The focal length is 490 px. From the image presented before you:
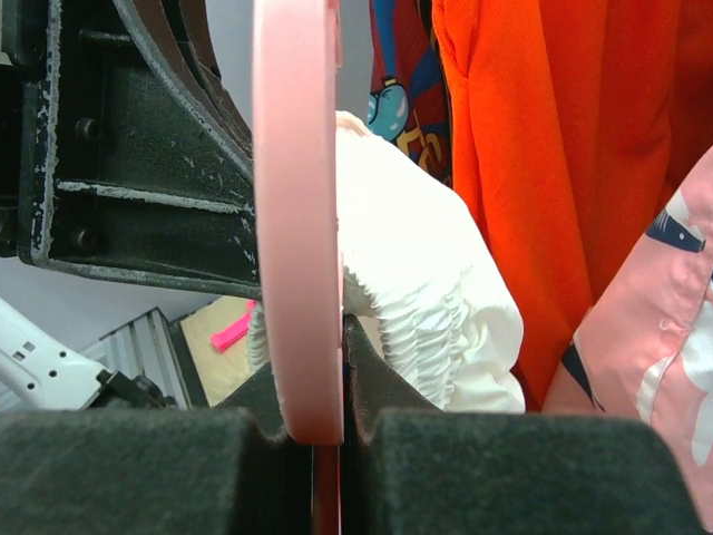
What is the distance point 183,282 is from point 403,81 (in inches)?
9.50

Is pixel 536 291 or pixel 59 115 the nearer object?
pixel 59 115

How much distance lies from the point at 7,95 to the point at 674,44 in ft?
1.281

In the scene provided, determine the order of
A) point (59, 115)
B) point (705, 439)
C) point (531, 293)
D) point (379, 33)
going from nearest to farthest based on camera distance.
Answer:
1. point (59, 115)
2. point (705, 439)
3. point (379, 33)
4. point (531, 293)

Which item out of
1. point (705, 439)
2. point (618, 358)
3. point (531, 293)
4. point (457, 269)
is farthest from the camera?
point (531, 293)

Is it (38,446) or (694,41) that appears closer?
(38,446)

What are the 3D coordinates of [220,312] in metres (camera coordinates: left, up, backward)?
(0.201, -0.066, -0.702)

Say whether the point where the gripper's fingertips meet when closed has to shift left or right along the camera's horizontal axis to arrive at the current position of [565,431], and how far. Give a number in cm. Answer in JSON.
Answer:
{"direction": "right", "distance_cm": 2.4}

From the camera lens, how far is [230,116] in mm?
144

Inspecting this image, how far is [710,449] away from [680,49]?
0.973 feet

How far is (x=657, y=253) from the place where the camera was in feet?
0.639

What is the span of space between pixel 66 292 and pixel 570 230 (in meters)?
0.653

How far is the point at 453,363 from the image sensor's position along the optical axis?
0.152 meters

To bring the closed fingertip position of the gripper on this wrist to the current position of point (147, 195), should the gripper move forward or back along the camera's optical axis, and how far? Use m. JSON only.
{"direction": "back", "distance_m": 0.021}

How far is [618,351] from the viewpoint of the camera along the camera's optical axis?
217 millimetres

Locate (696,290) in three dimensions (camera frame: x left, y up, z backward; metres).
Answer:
(-0.122, -0.008, -0.178)

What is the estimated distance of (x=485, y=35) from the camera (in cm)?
26.3

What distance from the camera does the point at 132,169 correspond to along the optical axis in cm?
13.2

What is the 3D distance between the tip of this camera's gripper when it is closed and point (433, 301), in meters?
0.033

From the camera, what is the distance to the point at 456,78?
284 millimetres

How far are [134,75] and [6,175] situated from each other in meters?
0.043

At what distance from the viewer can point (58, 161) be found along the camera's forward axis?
0.397 ft

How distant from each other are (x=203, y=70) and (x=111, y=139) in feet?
0.120

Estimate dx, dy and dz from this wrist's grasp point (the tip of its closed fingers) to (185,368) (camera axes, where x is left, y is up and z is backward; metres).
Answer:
(0.219, -0.117, -0.483)

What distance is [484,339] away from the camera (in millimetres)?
155

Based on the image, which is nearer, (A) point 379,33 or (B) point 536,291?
(A) point 379,33

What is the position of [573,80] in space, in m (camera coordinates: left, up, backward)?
(-0.132, 0.114, -0.303)
